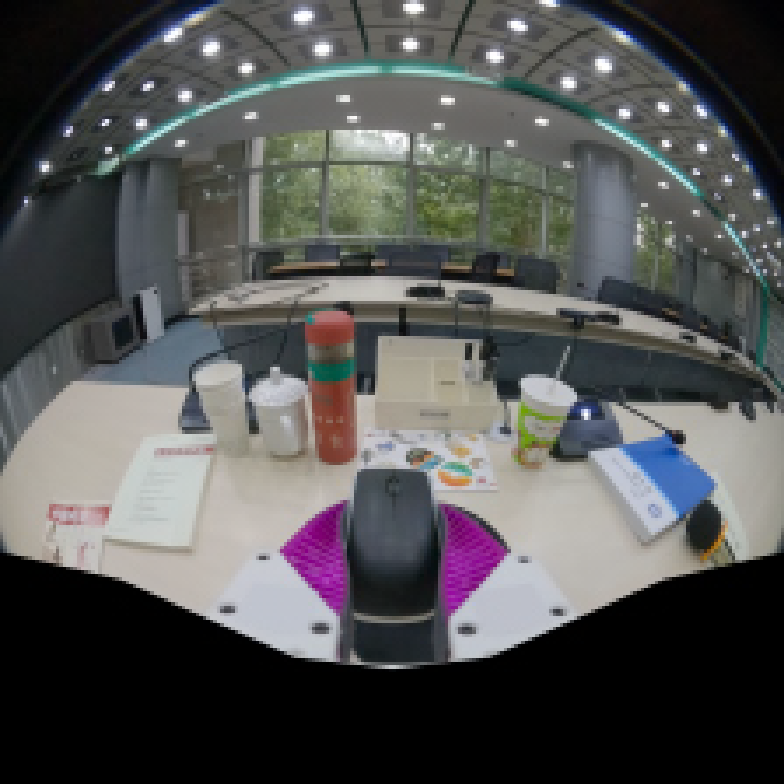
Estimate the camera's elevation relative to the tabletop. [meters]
0.323 metres
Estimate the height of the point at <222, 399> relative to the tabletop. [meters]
0.113 metres
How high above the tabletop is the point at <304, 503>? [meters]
0.000 metres
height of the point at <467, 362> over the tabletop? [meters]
0.096 metres
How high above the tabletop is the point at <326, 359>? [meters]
0.173 metres
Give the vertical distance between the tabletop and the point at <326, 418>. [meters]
0.088 metres
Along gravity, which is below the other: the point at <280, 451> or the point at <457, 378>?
the point at <280, 451>
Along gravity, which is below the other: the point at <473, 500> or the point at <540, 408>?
the point at <473, 500>
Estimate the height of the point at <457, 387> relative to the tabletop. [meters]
0.067 metres
